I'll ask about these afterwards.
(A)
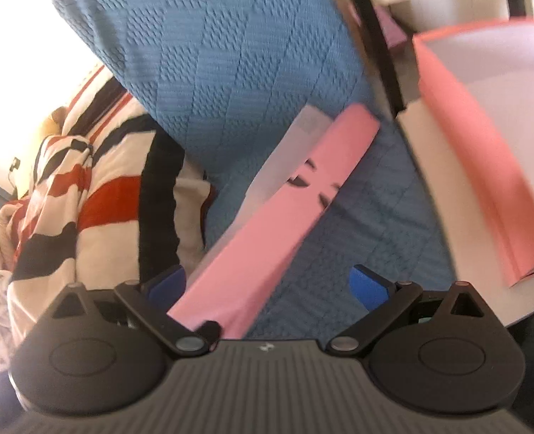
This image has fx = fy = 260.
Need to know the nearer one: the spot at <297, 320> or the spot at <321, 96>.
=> The spot at <297, 320>
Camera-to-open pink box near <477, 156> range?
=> About 22.4 centimetres
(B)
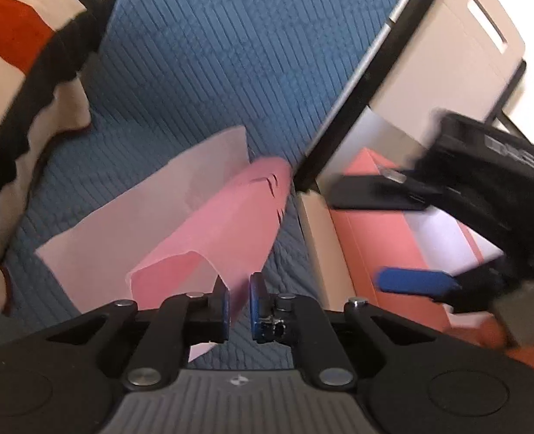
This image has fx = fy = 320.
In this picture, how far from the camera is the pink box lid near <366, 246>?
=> About 51.9 centimetres
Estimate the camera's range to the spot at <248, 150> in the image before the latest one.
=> About 43.7 centimetres
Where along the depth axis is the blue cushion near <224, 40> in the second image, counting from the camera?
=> About 42.6 centimetres
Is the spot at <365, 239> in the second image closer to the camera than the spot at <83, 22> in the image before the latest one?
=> No
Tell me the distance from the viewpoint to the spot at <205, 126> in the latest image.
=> About 51.4 centimetres
